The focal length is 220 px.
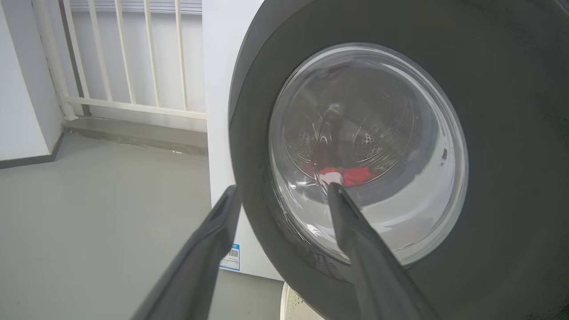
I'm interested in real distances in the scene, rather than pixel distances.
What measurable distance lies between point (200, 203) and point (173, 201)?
0.402ft

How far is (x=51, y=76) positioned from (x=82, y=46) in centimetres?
28.6

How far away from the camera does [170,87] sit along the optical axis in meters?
1.311

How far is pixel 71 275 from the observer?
0.603 meters

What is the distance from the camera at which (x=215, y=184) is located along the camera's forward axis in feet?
1.676

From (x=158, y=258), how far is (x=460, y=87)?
0.880 metres

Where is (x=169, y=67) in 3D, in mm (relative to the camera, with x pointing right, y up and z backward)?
(-685, 626, -1252)

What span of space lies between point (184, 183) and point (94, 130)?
0.901m

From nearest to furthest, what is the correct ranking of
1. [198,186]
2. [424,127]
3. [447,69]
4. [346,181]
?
[447,69] < [424,127] < [346,181] < [198,186]

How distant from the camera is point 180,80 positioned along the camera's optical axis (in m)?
1.283

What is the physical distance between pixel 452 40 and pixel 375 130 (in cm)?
20.3

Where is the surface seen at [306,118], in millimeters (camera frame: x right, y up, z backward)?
(47, 119, -470)

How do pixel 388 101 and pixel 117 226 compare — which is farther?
pixel 117 226

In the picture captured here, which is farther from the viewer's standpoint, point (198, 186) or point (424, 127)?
point (198, 186)

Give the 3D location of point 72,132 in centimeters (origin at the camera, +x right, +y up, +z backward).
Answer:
(-151.9, 28.9, -146.9)

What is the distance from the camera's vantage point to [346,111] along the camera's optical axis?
0.458 meters

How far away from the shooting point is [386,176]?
494mm

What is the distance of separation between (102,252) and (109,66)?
1200 mm

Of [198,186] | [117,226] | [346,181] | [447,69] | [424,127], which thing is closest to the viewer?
[447,69]

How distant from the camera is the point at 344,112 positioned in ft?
1.510

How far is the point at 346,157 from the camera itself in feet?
1.701

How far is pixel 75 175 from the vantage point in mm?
1100

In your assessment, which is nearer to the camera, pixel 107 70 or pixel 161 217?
pixel 161 217
